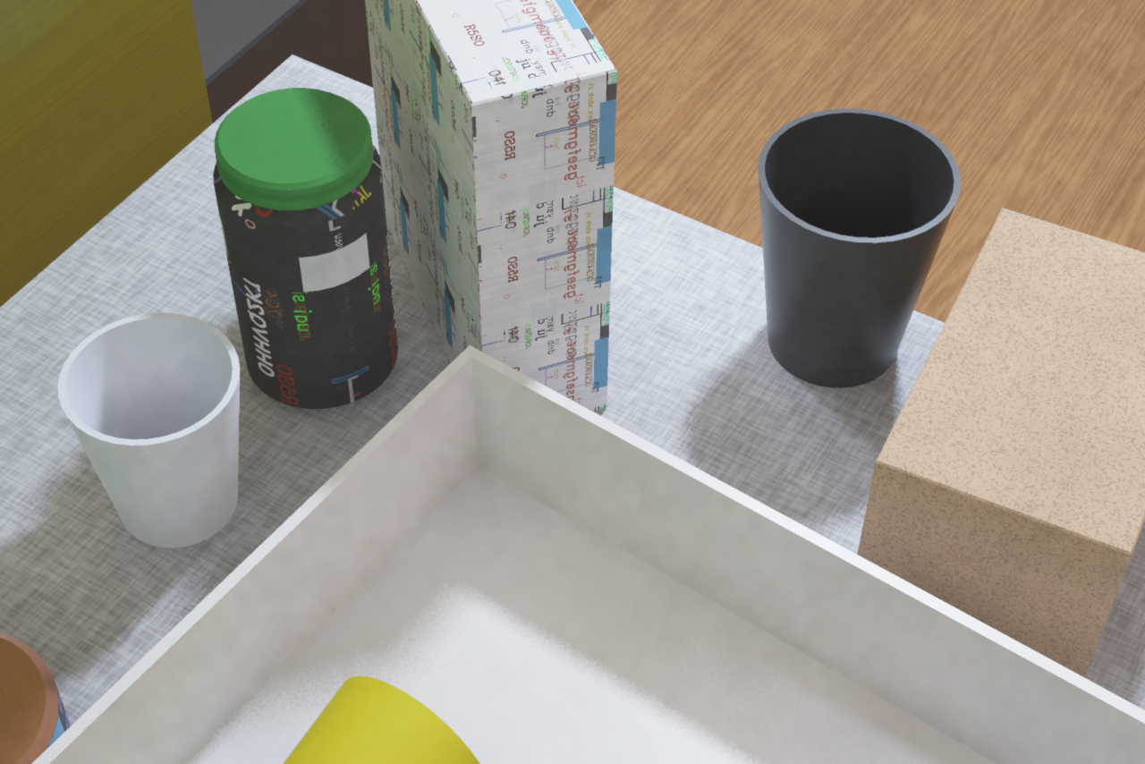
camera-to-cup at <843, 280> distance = 31.8 inches.
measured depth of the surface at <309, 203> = 30.2 inches.
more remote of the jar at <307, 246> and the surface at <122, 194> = The surface at <122, 194>.
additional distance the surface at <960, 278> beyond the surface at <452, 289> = 55.5 inches.
